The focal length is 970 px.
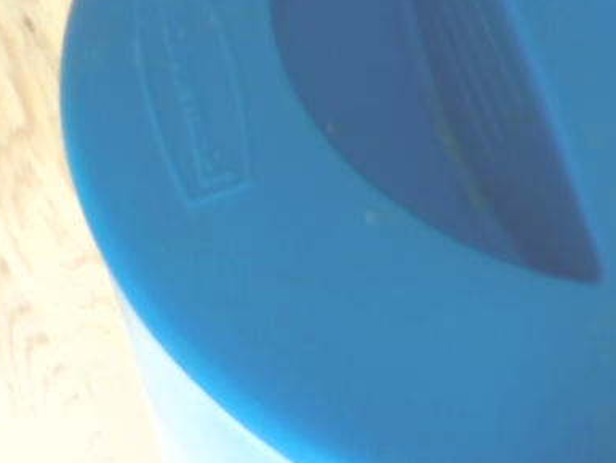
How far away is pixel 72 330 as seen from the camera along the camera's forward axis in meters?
0.396

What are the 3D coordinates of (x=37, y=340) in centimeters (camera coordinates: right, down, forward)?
(-10.7, 4.4, 39.6)

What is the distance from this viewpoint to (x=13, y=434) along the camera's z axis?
0.414m

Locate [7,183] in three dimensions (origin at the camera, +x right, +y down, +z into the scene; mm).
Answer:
(-110, -18, 368)

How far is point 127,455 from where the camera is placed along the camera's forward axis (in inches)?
16.68

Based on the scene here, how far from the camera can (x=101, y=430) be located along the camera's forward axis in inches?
16.41

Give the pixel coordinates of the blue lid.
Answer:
(495, 173)

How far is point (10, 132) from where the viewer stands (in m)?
0.360

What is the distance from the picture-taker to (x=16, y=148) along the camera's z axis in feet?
1.190

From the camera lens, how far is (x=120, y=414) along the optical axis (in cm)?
41.4

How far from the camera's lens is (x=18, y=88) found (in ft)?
1.159
